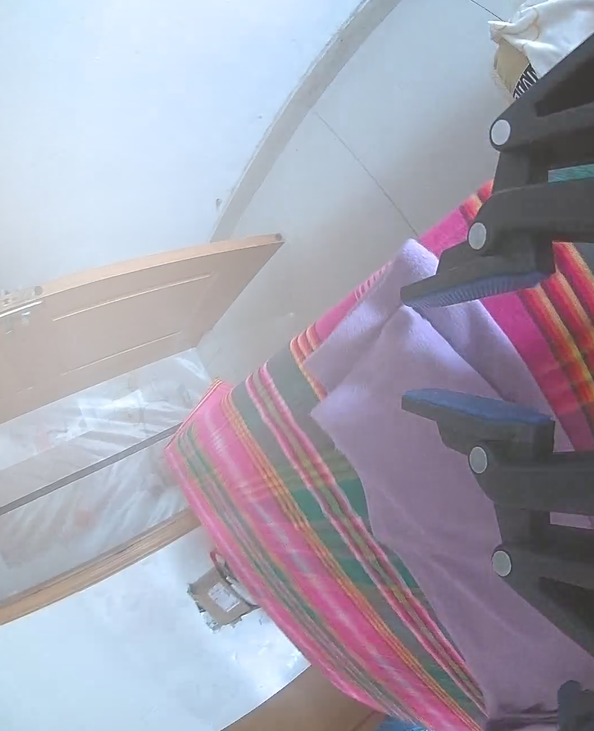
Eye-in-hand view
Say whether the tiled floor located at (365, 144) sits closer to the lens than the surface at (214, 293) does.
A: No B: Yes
B
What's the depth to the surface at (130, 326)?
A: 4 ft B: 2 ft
A
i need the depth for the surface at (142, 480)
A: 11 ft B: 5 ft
B
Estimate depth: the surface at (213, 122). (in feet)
3 ft
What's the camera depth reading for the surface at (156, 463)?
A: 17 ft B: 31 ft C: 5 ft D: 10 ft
C
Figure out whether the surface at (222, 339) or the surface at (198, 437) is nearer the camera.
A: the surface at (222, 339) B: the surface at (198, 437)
B
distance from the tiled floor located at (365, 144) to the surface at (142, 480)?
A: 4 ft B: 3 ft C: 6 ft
C
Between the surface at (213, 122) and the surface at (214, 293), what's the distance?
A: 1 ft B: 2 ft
B
